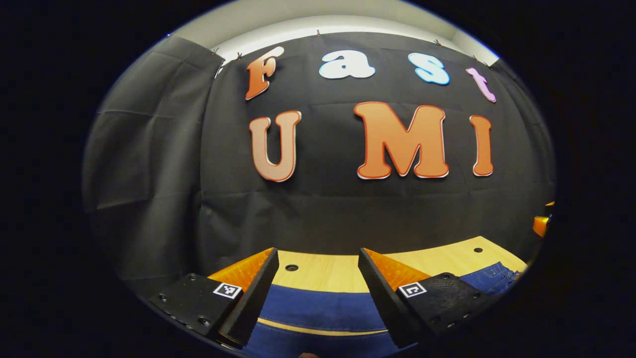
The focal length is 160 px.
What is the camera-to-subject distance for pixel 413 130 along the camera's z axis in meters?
0.48

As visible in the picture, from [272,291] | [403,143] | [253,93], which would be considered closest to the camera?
[272,291]

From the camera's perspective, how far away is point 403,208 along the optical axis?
1.884 feet

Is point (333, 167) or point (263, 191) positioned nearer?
point (333, 167)

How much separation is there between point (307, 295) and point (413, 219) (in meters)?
0.53

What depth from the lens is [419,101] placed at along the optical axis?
430mm

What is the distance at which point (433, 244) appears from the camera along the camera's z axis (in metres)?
0.58

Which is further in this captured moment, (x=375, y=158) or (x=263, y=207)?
(x=263, y=207)

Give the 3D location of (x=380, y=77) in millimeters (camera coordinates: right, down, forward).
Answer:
(252, -485, 474)

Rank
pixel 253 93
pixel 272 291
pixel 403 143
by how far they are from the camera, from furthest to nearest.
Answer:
pixel 253 93, pixel 403 143, pixel 272 291

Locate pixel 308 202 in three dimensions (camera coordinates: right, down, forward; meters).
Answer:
(-0.039, 0.093, 0.667)

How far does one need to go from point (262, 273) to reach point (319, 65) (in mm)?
837

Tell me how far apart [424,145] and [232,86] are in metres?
1.00

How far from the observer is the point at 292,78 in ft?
1.94

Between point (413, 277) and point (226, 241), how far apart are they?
913 mm

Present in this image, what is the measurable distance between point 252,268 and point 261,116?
724mm

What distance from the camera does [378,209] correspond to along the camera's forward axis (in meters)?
0.60

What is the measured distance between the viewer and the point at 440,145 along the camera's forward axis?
17.66 inches

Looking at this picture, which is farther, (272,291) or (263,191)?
(263,191)

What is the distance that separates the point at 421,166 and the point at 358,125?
29.3cm

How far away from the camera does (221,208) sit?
70.6 centimetres

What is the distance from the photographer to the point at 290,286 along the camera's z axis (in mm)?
440

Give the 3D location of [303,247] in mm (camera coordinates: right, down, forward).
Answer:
(-71, 366, 733)
